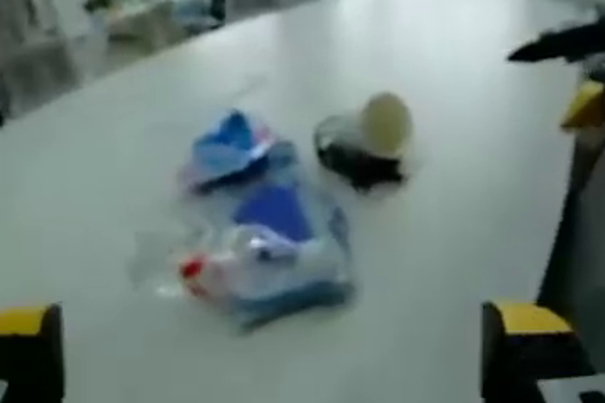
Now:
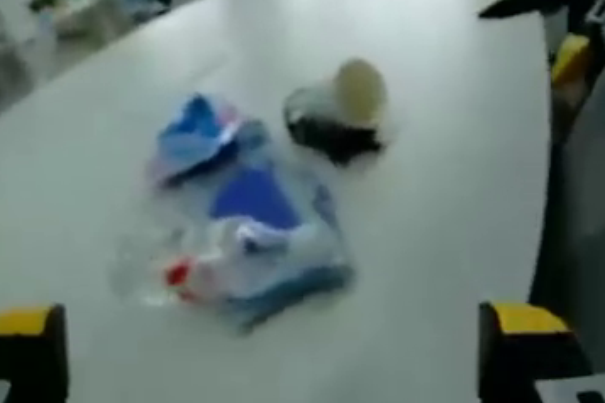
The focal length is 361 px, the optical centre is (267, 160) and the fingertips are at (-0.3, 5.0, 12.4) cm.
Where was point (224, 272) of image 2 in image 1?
[234, 274]
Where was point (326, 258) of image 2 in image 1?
[330, 273]
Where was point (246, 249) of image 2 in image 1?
[259, 257]
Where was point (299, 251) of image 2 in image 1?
[306, 263]
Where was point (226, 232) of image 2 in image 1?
[240, 238]
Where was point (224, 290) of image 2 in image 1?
[232, 290]
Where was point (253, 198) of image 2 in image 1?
[273, 212]
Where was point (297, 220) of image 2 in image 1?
[309, 235]
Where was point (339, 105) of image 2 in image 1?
[365, 135]
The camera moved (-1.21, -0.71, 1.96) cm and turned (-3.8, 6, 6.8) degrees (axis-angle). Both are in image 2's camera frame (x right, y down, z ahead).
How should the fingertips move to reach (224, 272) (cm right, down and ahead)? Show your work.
Match in image 1: (234, 274)
Lens distortion: small
Corrected for the turn = (234, 274) rotated by (3.8, -6, -6.8) degrees = (209, 255)
Shift in y = 255 - 272 = -17 px
Pixels from centre = 255 - 160 = 95 px
Depth = (focal length * move down - pixels from centre * move ahead) / shift = (361 * (-0.71) - 95 * 1.96) / (-17) = (-256.31 - 186.2) / (-17) = -442.51 / (-17) = 26.0 cm
Right of the camera ~ -3.2 cm
Down from the camera ~ 8.4 cm
From the fingertips = (right, down, depth) - fingertips = (-3.2, 8.4, 26.0) - (-0.3, 5.0, 12.4) = (-2.9, 3.4, 13.6) cm
Between the fingers? no
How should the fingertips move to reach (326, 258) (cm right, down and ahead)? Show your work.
Match in image 1: (330, 273)
Lens distortion: too large to triangulate
Depth by eye ~ 25.6 cm
Right of the camera ~ 4.3 cm
Down from the camera ~ 7.2 cm
From the fingertips = (right, down, depth) - fingertips = (4.3, 7.2, 25.6) - (-0.3, 5.0, 12.4) = (4.6, 2.2, 13.2) cm
Between the fingers? no
